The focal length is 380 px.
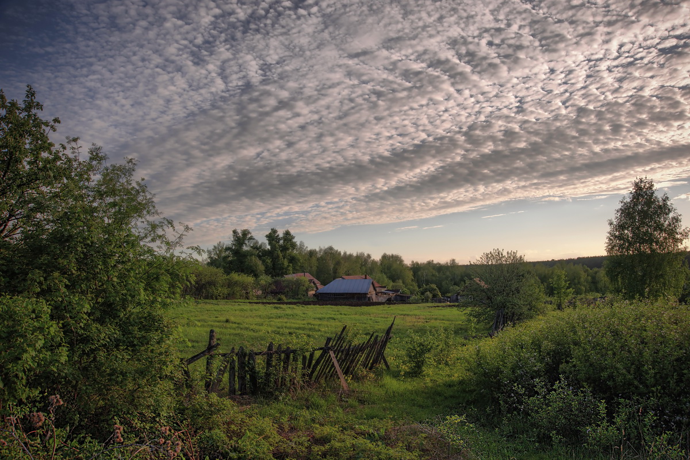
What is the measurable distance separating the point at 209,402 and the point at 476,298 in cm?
1673

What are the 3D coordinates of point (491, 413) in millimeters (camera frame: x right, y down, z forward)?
(3135, 3936, 8109)

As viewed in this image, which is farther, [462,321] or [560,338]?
[462,321]

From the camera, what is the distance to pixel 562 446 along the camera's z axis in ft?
20.2

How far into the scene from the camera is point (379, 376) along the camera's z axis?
10.9m

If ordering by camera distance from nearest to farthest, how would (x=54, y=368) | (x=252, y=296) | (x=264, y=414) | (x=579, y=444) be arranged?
(x=54, y=368)
(x=579, y=444)
(x=264, y=414)
(x=252, y=296)

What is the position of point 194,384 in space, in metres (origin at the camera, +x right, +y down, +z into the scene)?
(-2.59, 2.65, 6.50)

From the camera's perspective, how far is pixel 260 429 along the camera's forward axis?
233 inches

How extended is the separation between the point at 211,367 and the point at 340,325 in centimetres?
1599

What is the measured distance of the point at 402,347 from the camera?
15398mm

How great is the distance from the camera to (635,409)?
619 cm

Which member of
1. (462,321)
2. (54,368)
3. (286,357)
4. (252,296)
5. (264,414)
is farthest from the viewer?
(252,296)

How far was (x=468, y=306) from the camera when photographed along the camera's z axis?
20.2 metres

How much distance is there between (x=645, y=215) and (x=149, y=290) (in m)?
39.6

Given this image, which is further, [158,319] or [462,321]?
[462,321]

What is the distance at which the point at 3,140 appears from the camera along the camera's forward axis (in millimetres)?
5117

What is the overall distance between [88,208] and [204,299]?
144 ft

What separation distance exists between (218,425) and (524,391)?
19.1 ft

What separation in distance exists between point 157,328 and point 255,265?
66.2 metres

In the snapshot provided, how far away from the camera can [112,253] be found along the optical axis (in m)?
5.28

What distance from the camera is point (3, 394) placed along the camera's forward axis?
3928mm

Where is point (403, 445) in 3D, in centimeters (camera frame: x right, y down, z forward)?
(87, 320, 562)

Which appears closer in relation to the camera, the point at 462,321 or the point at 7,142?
the point at 7,142
